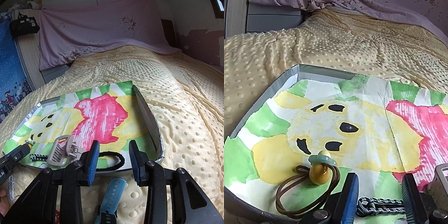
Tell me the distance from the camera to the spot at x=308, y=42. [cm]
About 52.5 centimetres
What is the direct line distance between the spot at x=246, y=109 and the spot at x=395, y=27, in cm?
About 99.6 centimetres
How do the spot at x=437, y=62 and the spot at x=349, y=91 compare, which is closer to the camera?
The spot at x=349, y=91
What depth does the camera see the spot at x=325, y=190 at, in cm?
About 15.0 centimetres
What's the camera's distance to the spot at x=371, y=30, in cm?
About 91.8 centimetres
